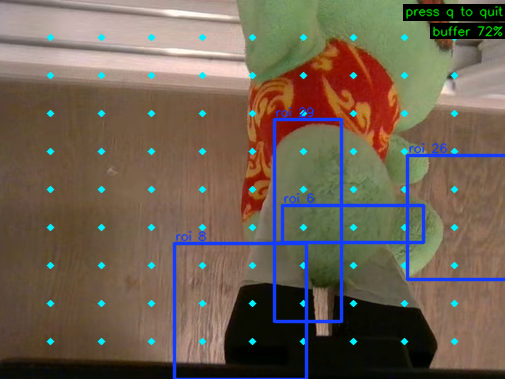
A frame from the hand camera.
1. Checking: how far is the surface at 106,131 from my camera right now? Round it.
47 cm
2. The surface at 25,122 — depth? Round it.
46 cm
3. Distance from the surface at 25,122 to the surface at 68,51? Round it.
14 cm
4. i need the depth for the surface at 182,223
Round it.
49 cm
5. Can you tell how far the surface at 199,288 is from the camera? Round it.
50 cm
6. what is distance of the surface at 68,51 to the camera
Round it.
39 cm
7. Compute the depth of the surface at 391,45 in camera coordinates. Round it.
11 cm
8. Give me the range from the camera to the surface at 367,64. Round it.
11 cm
